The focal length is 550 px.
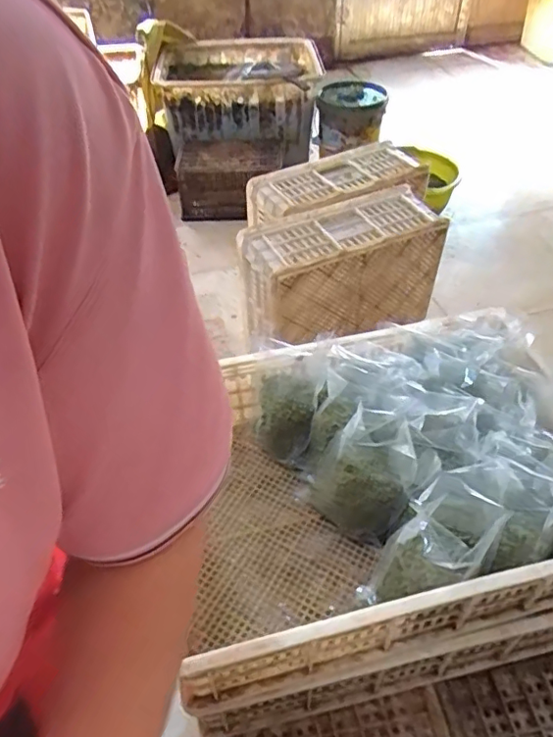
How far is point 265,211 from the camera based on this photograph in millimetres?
1262

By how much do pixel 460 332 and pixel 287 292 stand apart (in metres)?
0.348

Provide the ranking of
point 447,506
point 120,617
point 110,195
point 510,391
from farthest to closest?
point 510,391
point 447,506
point 120,617
point 110,195

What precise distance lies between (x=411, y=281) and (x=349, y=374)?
526 mm

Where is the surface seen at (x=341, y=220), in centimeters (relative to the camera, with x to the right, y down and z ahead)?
(14.2, -32.3, 119.7)

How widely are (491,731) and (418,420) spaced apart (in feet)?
1.608

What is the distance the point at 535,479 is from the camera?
718 mm

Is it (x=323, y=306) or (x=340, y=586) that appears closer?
(x=340, y=586)

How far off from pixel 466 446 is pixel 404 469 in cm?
9.7

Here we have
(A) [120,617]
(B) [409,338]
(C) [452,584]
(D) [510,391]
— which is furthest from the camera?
(B) [409,338]

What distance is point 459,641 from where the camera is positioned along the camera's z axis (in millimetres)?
742

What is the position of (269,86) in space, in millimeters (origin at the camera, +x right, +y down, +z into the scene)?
(-28, -1084, 2115)

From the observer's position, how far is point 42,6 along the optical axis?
156 mm

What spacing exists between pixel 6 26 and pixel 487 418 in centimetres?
77.1

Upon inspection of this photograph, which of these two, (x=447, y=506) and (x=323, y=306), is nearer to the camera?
(x=447, y=506)

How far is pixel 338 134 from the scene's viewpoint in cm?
212.4

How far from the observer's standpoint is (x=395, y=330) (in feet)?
3.004

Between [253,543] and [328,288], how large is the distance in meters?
0.554

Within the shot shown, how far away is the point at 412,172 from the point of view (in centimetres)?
132.3

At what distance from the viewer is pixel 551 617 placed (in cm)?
76.5

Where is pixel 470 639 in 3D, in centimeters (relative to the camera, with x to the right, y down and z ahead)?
(26.4, 37.0, 75.3)

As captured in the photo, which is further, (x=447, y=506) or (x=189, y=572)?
(x=447, y=506)

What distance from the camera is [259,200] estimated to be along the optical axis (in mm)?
1259
